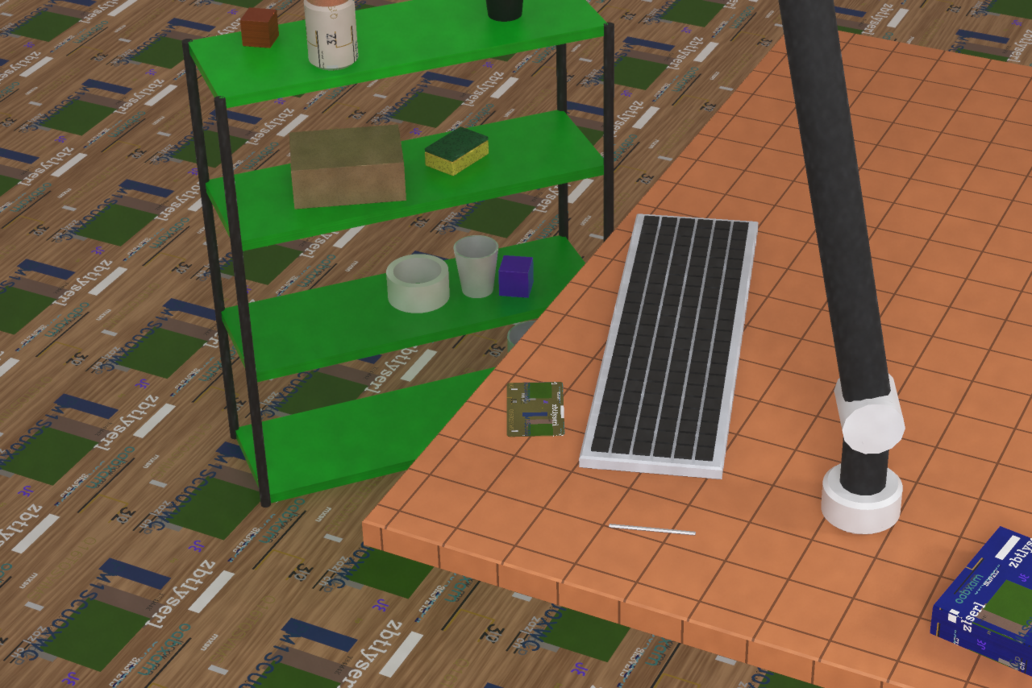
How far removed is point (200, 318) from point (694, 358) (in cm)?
190.0

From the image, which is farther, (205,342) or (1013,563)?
(205,342)

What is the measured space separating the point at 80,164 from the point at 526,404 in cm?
245.2

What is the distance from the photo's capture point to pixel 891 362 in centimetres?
208.4

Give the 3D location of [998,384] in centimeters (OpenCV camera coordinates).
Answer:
(46.1, 3.9, 205.0)

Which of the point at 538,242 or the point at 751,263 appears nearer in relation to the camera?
the point at 751,263

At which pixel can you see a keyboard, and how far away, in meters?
(672, 349), 2.087 meters

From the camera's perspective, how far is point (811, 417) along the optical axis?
6.606 feet

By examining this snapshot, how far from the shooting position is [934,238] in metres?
2.271

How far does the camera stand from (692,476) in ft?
6.366

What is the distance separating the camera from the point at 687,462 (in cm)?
193.8

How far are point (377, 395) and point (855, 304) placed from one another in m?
1.909

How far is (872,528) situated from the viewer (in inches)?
73.30

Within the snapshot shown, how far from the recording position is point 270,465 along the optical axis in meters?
3.434

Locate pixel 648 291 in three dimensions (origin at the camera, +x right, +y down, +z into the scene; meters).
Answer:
(0.134, -0.053, 2.168)

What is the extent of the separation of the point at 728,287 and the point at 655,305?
8.2 cm

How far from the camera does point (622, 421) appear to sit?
78.21 inches

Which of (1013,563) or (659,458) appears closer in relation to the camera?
(1013,563)
